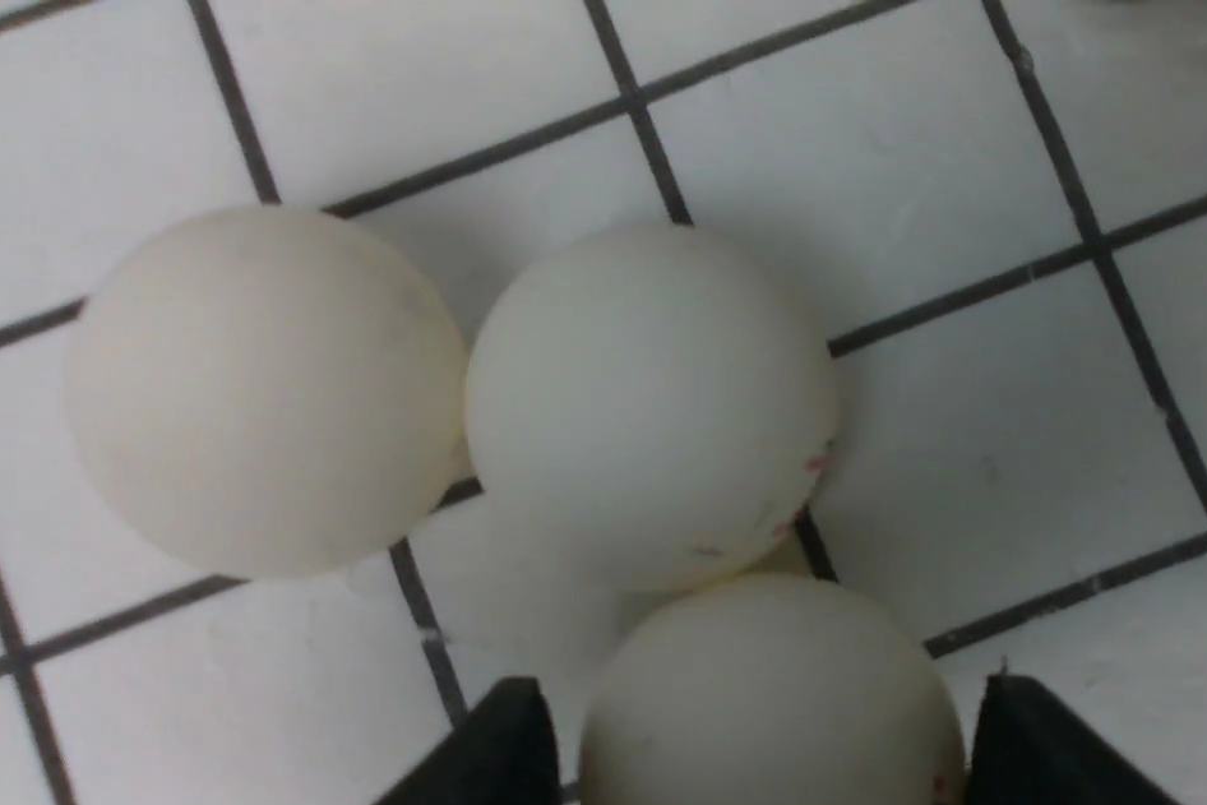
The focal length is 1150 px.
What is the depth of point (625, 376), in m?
0.118
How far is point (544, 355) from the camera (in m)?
0.121
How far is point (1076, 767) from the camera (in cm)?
9.5
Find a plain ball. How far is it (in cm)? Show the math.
Position in the image: (266, 371)
Endpoints: (266, 207), (266, 576)
Size in the image = 576 - 207 = 369 px
Physical size ~ 4.0 cm
Depth = focal length * physical size / size in the image = 1150 * 4.0 / 369 = 12.5 cm
